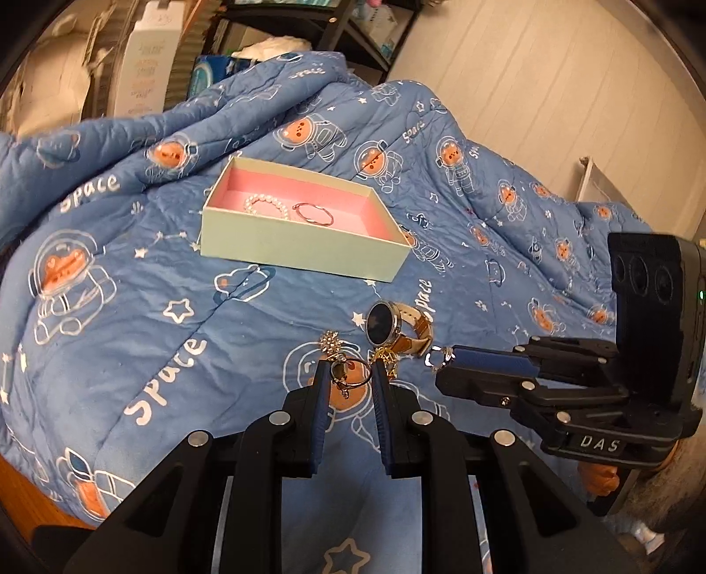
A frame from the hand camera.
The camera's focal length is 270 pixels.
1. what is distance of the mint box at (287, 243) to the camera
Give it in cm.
22.7 cm.
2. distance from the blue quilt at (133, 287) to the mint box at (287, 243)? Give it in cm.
13.6 cm.
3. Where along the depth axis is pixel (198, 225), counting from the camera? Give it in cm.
23.6 cm.
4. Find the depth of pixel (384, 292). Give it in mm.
275 mm.
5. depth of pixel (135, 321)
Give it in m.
0.137 m.
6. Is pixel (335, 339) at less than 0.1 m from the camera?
No.
